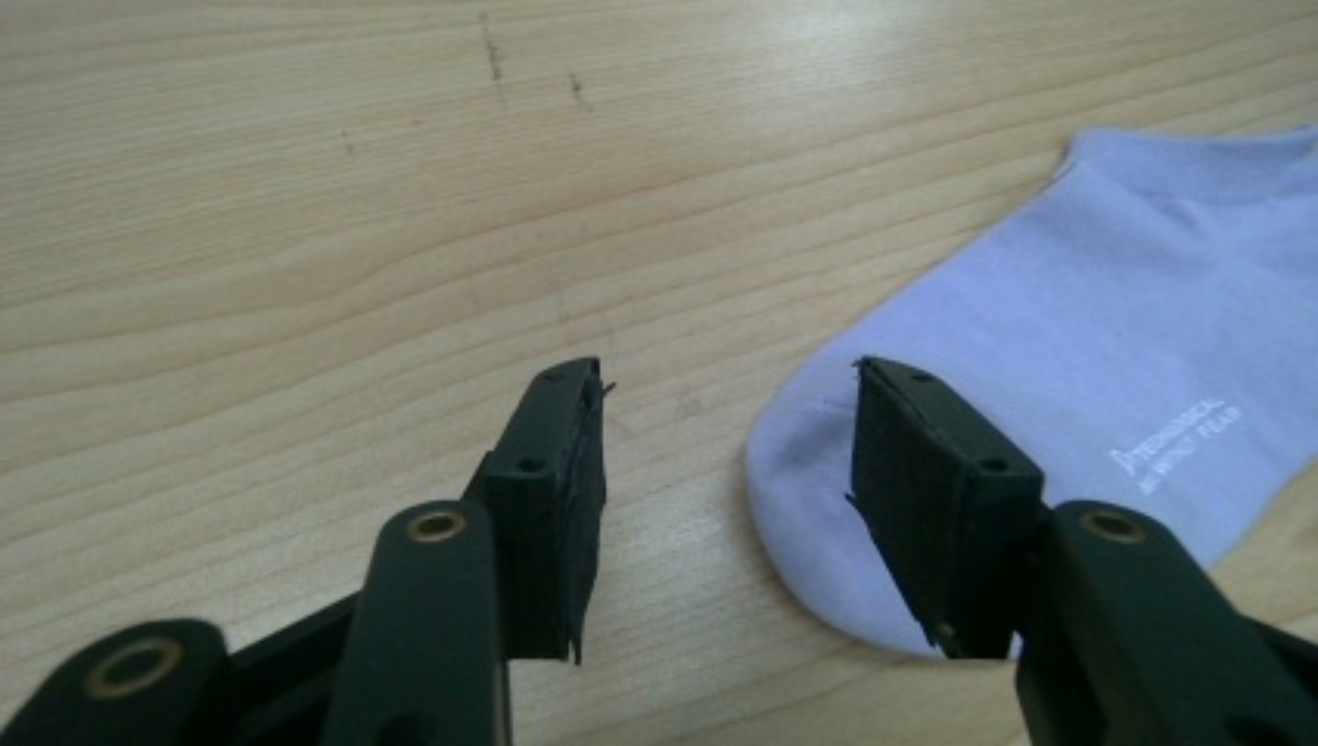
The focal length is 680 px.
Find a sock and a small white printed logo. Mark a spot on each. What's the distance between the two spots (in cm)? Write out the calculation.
Sock: pixel (1114, 321), depth: about 15.8 cm
Small white printed logo: pixel (1204, 421), depth: about 14.8 cm
Gap in the image plane: about 2.6 cm
Depth gap = 15.8 - 14.8 = 1.0 cm
Distance = sqrt(gap in the image plane^2 + depth gap^2) = sqrt(2.6^2 + 1.0^2) = 2.8 cm
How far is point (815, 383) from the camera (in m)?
0.149
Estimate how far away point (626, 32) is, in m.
0.201
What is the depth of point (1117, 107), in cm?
19.6
